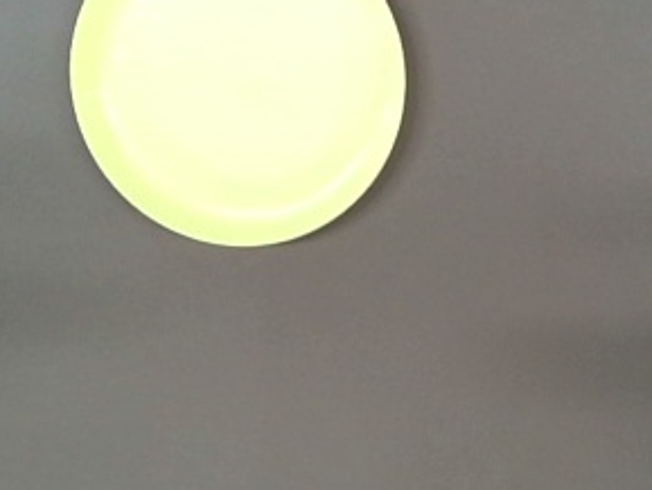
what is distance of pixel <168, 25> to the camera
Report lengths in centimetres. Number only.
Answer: 48.9
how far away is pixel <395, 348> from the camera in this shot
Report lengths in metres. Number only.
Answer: 0.524
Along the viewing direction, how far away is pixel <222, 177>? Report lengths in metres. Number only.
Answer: 0.505
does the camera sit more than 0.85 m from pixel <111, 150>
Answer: No
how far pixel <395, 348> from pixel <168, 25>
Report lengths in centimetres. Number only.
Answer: 22.8
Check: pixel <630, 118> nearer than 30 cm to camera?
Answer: No
